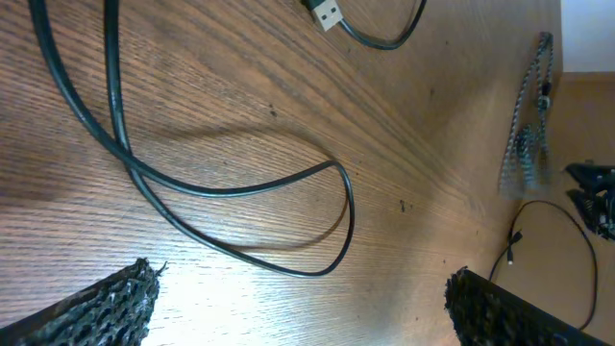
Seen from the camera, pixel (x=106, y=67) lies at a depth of 10.2 cm.
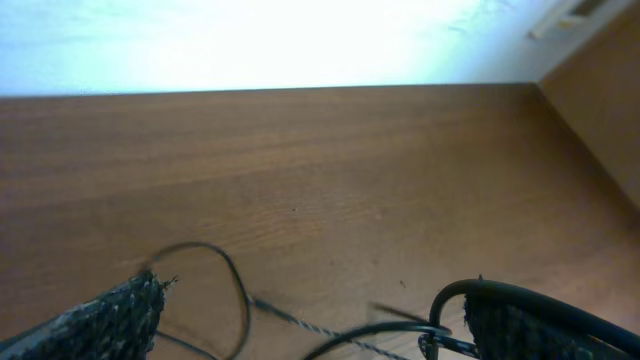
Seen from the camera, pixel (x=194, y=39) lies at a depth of 40.5 cm.
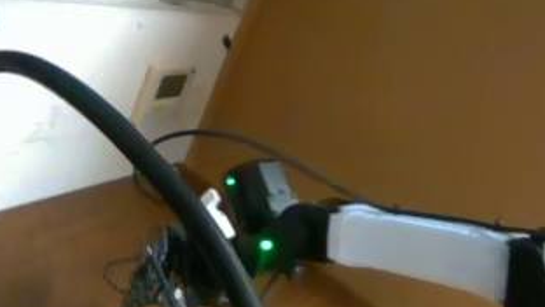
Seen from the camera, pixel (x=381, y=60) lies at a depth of 106.4 cm.
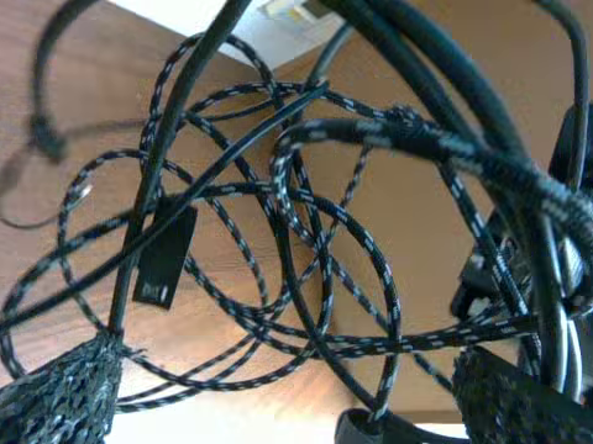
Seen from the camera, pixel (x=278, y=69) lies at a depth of 94.8 cm.
